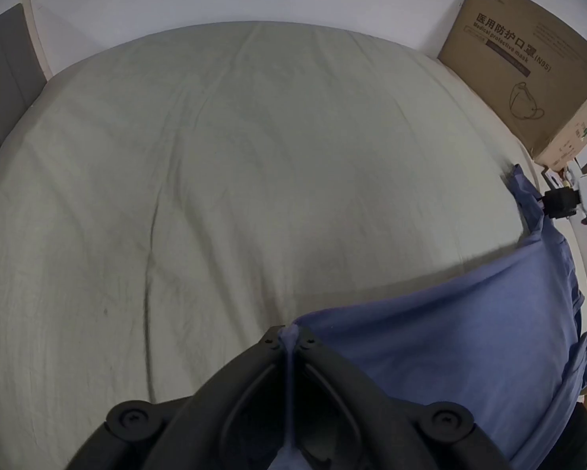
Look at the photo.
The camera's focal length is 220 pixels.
Input: From where this photo was taken, how far away is the spot at (456,215)?
Output: 0.200 metres
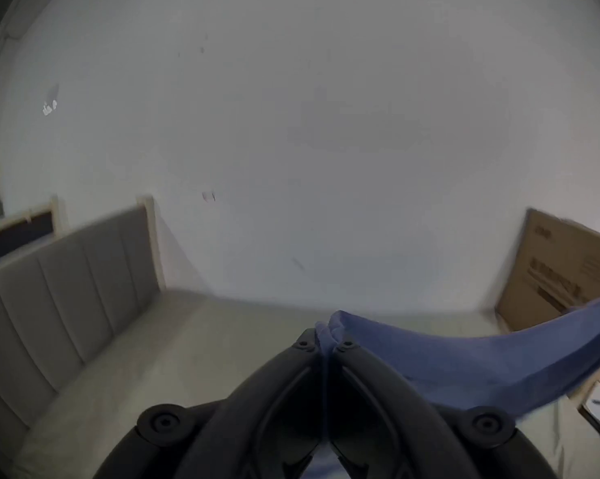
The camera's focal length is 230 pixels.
Input: From where this photo was taken, how far away is the spot at (407,195)?
Output: 0.680 metres
